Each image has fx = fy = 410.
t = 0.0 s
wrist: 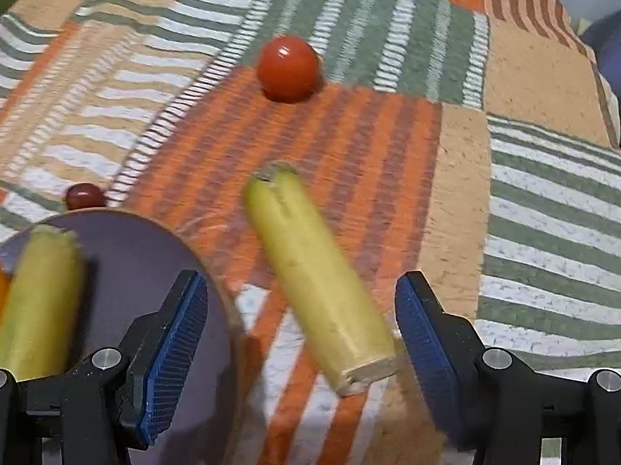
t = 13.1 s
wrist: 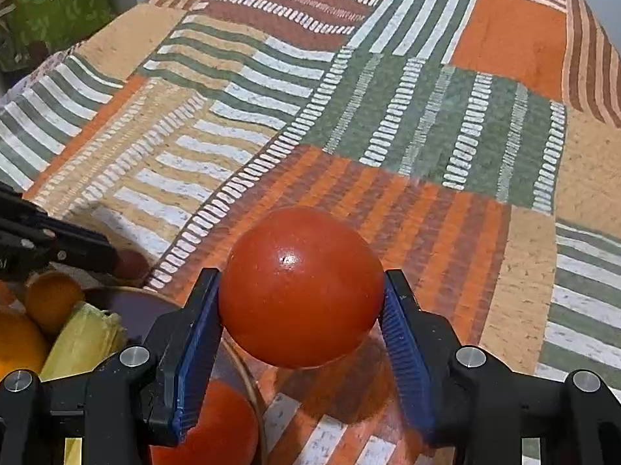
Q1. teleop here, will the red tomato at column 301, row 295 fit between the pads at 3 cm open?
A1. No

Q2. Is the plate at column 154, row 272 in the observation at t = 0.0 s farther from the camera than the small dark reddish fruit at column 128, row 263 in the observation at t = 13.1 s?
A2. No

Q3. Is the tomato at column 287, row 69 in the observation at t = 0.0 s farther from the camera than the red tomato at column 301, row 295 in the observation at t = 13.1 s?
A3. Yes

